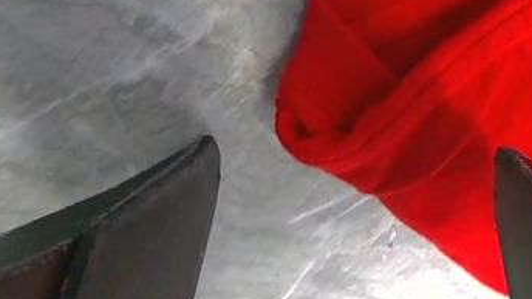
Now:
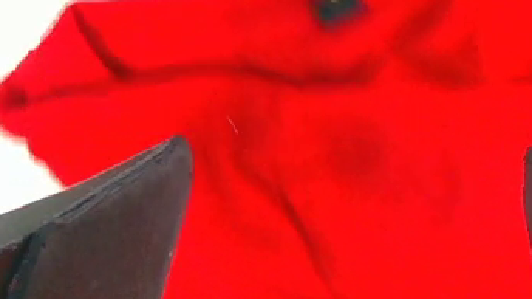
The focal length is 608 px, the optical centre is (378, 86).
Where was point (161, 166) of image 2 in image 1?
on the gripper
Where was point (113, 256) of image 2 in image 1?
on the gripper
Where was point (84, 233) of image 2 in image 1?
on the gripper
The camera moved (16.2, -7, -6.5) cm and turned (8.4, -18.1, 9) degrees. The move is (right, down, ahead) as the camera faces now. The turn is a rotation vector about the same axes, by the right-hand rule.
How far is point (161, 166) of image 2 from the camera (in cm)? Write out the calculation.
Match in image 1: it moves with the camera, so can't triangulate
Depth ≈ 13.0 cm
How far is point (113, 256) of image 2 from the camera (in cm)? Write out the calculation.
Match in image 1: it moves with the camera, so can't triangulate
Depth ≈ 10.8 cm
